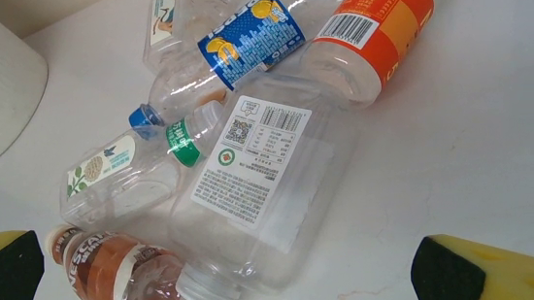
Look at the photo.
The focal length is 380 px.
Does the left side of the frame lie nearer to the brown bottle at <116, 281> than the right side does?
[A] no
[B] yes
B
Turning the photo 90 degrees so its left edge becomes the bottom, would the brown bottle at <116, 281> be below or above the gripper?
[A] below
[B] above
A
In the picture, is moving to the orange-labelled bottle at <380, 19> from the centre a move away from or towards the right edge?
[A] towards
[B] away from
A
